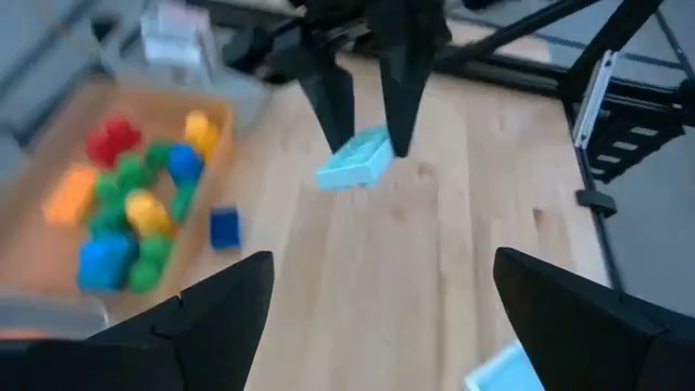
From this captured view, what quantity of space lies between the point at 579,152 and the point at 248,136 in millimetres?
523

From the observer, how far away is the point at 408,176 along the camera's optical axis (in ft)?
1.64

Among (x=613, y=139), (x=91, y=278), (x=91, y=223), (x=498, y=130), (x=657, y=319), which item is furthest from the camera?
(x=613, y=139)

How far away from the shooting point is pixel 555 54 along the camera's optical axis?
2.225 ft

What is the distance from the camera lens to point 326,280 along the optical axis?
40.5 cm

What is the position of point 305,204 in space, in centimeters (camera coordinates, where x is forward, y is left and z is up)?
(45.3, 5.7, -0.7)

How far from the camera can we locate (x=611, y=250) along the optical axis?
48.2 centimetres

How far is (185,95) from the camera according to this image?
432 mm

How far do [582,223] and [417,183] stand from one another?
243mm

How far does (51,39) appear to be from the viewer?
1.71 meters

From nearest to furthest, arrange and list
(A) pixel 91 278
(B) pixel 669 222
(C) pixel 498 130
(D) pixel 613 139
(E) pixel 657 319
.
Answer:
1. (E) pixel 657 319
2. (A) pixel 91 278
3. (C) pixel 498 130
4. (D) pixel 613 139
5. (B) pixel 669 222

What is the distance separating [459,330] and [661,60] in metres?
3.00

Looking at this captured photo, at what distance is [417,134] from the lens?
542mm

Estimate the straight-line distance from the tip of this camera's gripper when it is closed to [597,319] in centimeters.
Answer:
5.7

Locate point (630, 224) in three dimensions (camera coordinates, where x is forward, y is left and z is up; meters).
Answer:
(1.595, -1.283, -0.113)

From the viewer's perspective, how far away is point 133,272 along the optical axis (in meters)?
0.34

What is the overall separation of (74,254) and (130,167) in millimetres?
110

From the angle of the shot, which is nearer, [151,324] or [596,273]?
[151,324]

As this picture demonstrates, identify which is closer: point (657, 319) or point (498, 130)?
point (657, 319)

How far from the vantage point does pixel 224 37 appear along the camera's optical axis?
20.99 inches

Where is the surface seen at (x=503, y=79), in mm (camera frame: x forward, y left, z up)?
(619, -270, 212)

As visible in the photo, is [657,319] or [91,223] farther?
[91,223]

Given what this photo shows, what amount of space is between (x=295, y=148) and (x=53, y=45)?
6.338 feet

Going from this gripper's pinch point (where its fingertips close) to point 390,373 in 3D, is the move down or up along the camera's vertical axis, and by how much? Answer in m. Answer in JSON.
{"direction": "down", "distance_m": 0.161}

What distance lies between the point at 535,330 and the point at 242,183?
16.49 inches

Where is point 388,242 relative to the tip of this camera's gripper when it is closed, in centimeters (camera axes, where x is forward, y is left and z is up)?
(33.1, -3.7, -3.5)

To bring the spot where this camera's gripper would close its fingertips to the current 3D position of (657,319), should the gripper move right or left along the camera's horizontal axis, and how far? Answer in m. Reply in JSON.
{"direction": "right", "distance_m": 0.044}
